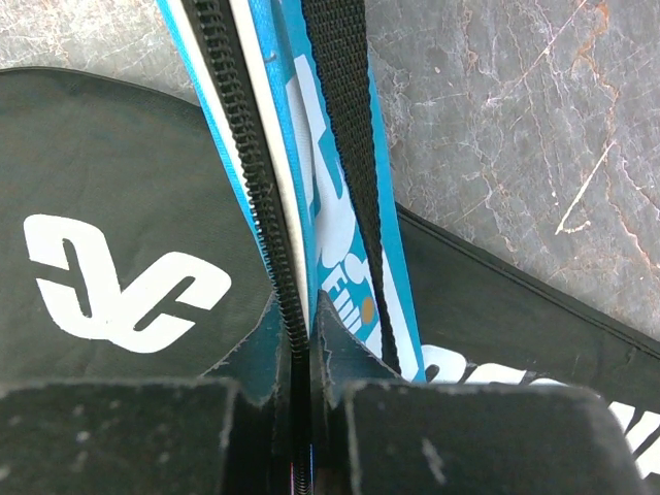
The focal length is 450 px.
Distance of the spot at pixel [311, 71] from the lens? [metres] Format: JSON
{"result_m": 0.135}

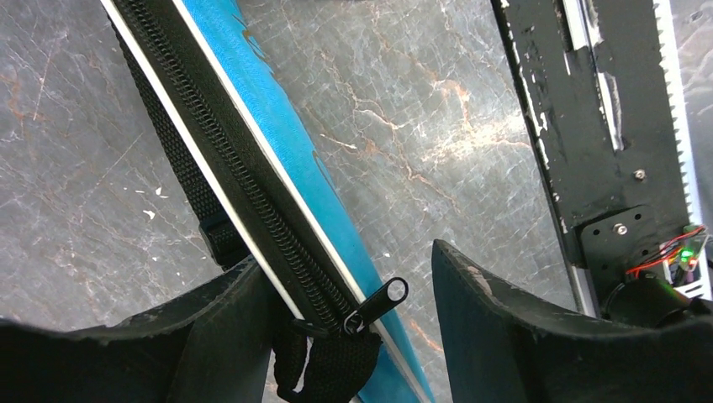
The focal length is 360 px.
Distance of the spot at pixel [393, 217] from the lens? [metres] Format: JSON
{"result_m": 0.345}

